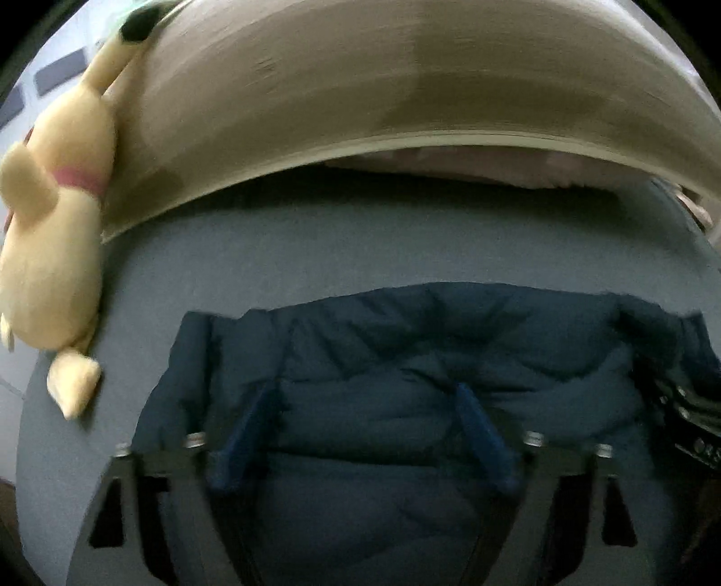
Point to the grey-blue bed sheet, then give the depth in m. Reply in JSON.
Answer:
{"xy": [316, 253], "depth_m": 0.207}

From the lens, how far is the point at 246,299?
0.18 metres

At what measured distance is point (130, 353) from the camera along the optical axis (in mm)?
162

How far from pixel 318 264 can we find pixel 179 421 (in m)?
0.14

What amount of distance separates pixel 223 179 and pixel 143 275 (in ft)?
0.41

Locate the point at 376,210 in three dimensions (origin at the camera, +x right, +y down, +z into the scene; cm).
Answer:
(1.4, -8.7, 23.3)

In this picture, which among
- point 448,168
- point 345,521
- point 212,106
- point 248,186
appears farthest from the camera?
point 248,186

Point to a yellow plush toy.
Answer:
(50, 253)

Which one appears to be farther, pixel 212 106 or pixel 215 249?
pixel 215 249

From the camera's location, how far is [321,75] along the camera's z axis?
0.14m

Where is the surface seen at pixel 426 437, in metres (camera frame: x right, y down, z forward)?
(0.027, 0.053, 0.102)

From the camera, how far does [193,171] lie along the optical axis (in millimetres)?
206

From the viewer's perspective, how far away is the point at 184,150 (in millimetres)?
184

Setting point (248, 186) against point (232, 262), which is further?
point (248, 186)

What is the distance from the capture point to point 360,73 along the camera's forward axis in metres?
0.14

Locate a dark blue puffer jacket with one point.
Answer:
[428,361]

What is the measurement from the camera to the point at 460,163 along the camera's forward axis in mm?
223

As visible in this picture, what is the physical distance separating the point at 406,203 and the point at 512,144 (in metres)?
0.11

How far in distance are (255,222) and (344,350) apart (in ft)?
0.57

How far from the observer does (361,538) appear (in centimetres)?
7.9

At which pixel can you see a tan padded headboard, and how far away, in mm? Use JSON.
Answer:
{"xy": [383, 90], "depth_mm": 150}
